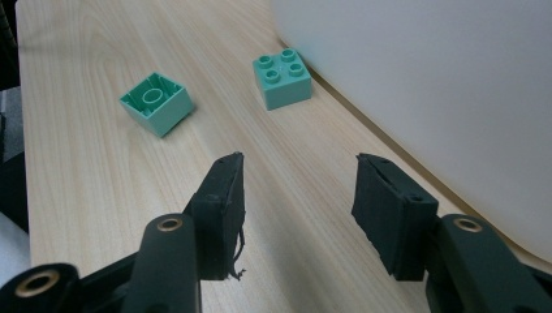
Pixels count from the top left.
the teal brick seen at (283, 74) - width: 3.3 cm
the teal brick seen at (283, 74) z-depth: 18.3 cm
